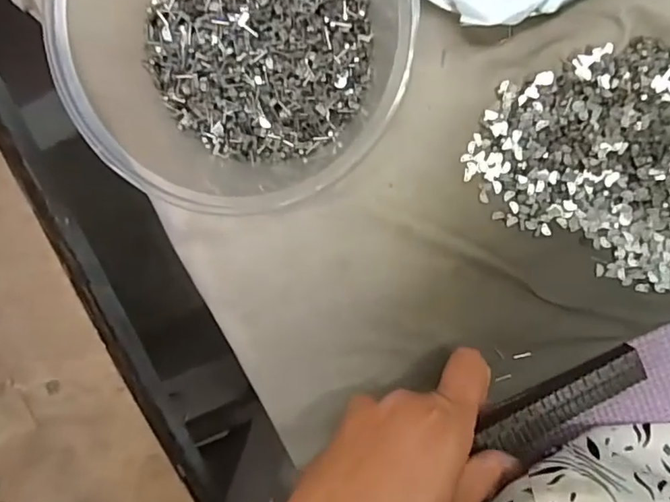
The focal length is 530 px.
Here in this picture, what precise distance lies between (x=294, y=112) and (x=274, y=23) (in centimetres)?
4.0

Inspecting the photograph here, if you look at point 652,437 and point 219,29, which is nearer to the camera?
point 219,29

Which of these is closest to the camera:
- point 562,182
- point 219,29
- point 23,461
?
point 219,29

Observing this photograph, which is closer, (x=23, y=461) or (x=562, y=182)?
(x=562, y=182)

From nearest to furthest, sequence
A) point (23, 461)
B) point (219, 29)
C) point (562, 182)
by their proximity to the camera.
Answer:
point (219, 29)
point (562, 182)
point (23, 461)

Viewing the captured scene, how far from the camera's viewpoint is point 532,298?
0.896ft

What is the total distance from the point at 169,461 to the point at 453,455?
0.496 feet

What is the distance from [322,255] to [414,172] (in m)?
0.065

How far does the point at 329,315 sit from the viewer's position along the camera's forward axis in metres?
0.285

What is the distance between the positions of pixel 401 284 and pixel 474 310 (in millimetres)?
41

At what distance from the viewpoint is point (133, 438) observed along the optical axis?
0.280 meters

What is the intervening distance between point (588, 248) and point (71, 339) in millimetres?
265

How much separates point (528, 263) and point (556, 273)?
0.60 inches

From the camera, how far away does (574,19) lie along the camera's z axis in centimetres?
24.9

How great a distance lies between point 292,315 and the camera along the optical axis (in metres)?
0.290

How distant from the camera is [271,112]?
24.9 cm

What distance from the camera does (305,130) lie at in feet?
0.854

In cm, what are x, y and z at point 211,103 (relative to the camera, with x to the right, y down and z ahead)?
(-5.6, -6.9, 24.8)

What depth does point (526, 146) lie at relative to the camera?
0.844ft

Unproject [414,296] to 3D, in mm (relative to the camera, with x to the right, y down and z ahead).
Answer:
(43, 23, 279)

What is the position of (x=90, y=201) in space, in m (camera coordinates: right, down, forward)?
(-0.148, -0.031, 0.335)

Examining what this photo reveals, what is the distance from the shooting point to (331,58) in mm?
243

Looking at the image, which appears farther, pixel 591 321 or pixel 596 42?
pixel 591 321
